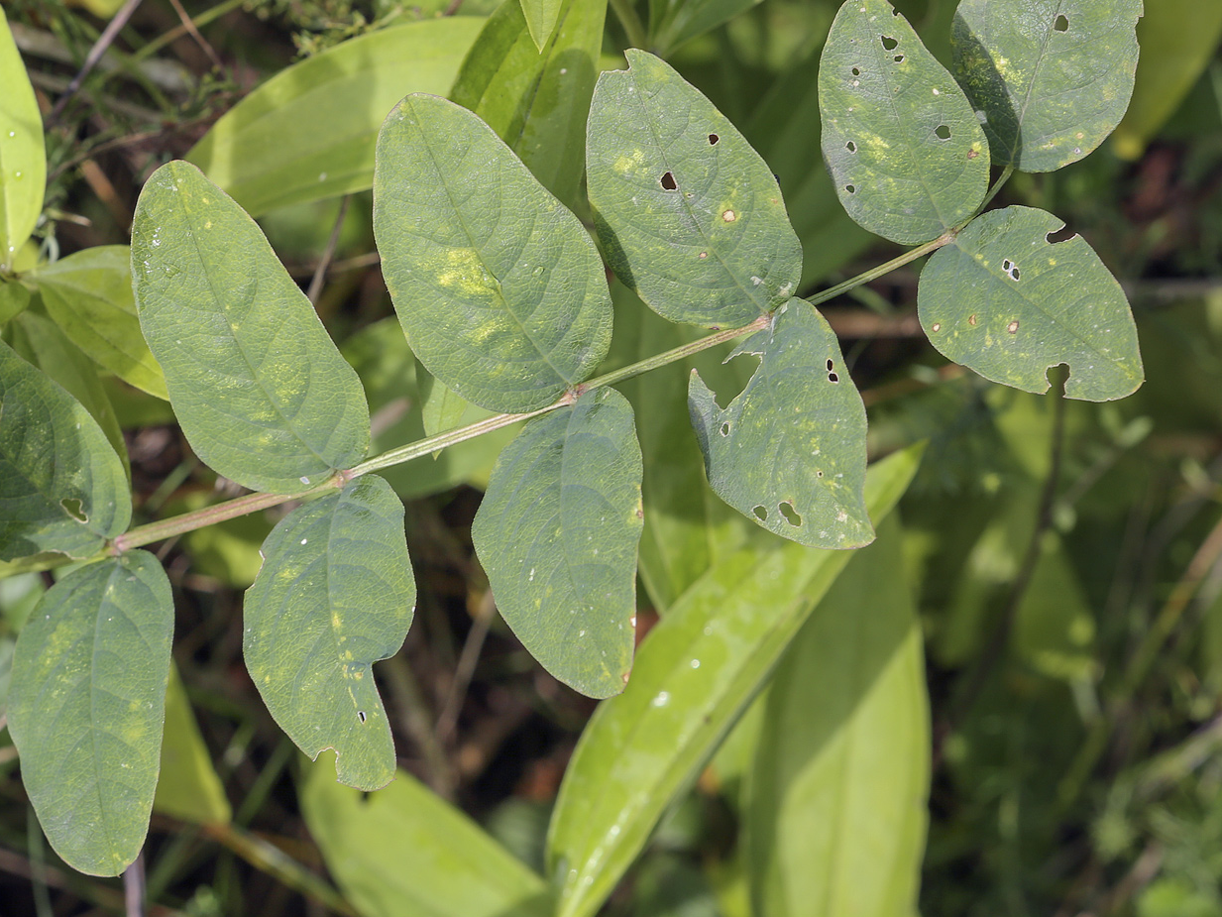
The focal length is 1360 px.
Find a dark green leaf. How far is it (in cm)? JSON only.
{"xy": [94, 709], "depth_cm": 15.1}
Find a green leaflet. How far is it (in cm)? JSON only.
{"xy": [239, 339], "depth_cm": 15.2}
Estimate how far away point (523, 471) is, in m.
0.152
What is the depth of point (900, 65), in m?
0.148
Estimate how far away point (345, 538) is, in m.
0.153
